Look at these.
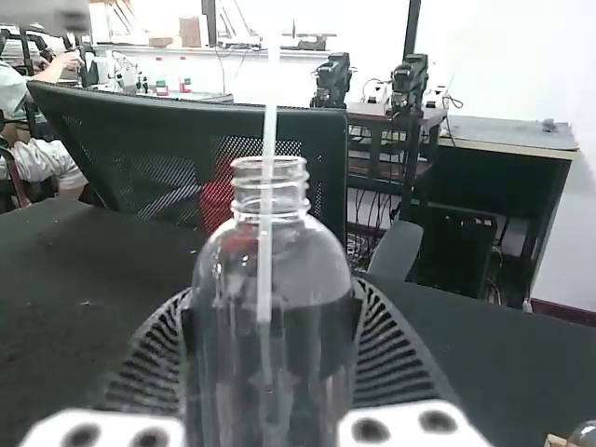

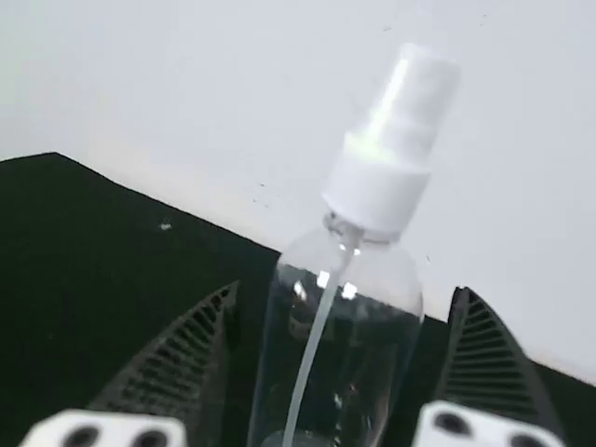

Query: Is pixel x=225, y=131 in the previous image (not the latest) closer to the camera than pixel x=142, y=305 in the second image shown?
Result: No
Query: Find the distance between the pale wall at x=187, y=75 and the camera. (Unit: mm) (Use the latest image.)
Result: 329 millimeters
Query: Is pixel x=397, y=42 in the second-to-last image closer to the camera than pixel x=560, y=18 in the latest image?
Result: No
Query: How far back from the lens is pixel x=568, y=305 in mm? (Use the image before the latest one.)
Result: 1776 millimeters
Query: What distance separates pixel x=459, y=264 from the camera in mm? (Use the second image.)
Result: 261 millimeters
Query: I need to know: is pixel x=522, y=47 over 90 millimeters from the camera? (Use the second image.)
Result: Yes
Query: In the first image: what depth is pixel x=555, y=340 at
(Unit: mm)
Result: 390 millimeters
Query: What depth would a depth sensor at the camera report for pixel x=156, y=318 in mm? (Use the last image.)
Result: 218 millimeters
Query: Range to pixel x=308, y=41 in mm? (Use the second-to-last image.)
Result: 2006 millimeters
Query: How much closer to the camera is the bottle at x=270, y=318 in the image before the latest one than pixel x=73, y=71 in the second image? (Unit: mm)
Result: 287 millimeters
